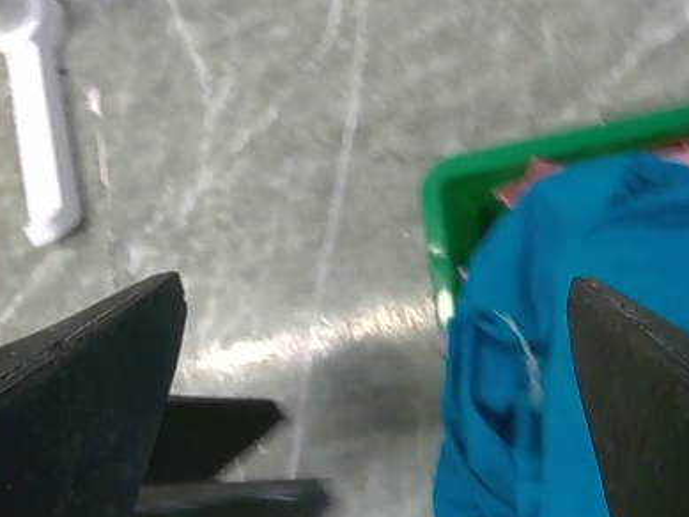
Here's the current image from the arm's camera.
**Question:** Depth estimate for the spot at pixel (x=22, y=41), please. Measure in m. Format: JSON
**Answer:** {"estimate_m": 0.536}

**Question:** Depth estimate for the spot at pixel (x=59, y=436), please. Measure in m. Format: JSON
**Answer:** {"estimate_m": 0.101}

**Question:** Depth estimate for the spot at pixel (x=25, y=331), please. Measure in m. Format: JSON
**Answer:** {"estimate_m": 0.522}

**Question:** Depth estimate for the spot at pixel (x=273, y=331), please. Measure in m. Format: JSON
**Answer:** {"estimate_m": 0.444}

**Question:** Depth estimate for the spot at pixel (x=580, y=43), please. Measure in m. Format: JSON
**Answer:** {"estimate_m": 0.394}

